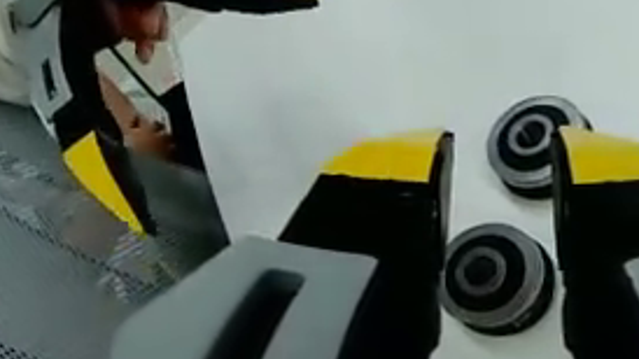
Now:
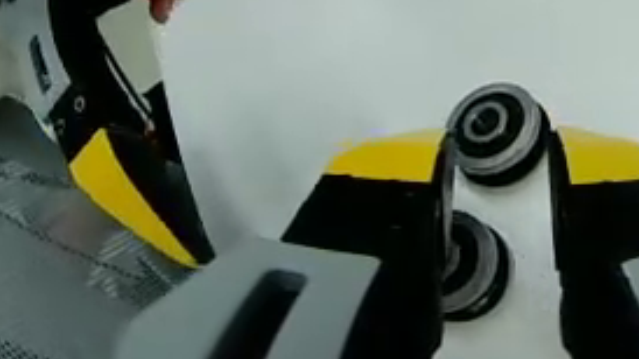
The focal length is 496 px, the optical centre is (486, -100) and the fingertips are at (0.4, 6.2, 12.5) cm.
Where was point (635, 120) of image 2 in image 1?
out of view
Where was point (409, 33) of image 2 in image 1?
[427, 36]
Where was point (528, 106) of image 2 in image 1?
[573, 118]
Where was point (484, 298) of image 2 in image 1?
[529, 312]
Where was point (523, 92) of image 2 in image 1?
[570, 104]
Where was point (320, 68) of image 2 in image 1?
[344, 74]
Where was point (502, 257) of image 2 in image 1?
[548, 270]
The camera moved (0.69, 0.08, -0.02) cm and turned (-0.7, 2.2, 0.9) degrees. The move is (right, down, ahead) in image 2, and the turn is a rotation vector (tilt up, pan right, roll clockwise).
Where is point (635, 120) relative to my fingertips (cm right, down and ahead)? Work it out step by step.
In image 1: out of view, so can't triangulate
Estimated depth ≈ 17.6 cm
Right of the camera ≈ 5.9 cm
Down from the camera ≈ 8.7 cm
From the fingertips = (right, down, depth) - fingertips = (5.9, 8.7, 17.6) - (0.4, 6.2, 12.5) = (5.5, 2.5, 5.1) cm
If I closed now, would that point be between the fingertips? no
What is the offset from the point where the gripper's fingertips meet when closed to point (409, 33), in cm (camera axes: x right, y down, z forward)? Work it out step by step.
In image 1: (427, 36)
Lens distortion: too large to triangulate
Estimated depth ≈ 28.5 cm
Right of the camera ≈ -4.6 cm
Down from the camera ≈ 8.0 cm
From the fingertips = (right, down, depth) - fingertips = (-4.6, 8.0, 28.5) - (0.4, 6.2, 12.5) = (-5.0, 1.8, 16.0) cm
If I closed now, would that point be between the fingertips? no
